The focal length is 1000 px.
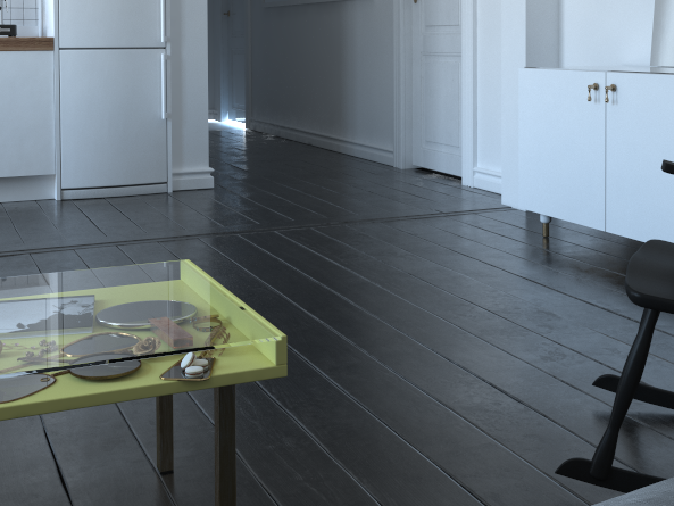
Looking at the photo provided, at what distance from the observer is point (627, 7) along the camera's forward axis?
14.3ft

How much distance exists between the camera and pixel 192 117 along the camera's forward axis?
5.74 m

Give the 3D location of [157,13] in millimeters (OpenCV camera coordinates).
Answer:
(-1002, -1320, 5461)

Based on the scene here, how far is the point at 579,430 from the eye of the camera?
7.51ft

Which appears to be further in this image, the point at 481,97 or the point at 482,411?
the point at 481,97

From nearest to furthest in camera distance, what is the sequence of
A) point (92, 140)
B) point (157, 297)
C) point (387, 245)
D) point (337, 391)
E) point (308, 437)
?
1. point (308, 437)
2. point (337, 391)
3. point (387, 245)
4. point (92, 140)
5. point (157, 297)

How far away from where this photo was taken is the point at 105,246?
4.28m

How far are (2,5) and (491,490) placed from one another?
4542mm

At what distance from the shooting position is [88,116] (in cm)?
542

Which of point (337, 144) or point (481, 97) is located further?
point (337, 144)

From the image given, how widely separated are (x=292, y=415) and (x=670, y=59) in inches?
100

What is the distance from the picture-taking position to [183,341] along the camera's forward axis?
7719mm

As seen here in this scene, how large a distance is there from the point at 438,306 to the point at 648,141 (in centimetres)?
100

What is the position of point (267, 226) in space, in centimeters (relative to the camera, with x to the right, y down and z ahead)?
(-32, -12, 464)

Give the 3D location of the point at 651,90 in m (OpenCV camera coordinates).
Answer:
(1.12, -0.57, 3.49)

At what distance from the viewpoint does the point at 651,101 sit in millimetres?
3497

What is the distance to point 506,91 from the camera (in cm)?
502

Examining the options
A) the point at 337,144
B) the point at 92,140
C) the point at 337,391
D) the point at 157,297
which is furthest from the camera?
the point at 337,144

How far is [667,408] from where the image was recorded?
7.87ft

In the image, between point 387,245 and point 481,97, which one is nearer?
point 387,245

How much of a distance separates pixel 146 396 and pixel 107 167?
13.6 ft

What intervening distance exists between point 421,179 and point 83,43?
84.8 inches

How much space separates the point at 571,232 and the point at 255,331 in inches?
146
